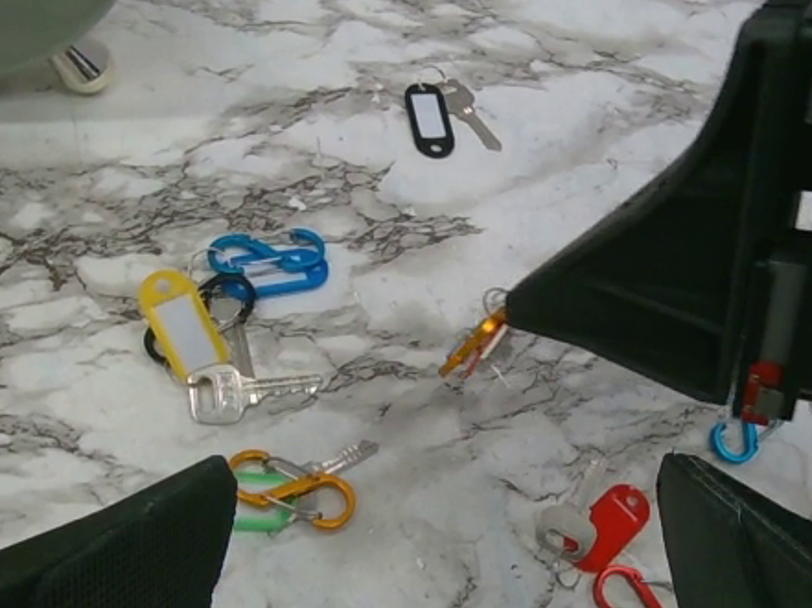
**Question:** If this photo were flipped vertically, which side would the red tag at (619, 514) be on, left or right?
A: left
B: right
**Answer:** B

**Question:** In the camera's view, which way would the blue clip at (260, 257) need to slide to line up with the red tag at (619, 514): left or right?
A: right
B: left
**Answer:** A

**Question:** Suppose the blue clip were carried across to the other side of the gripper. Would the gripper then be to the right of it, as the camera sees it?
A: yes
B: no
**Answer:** B

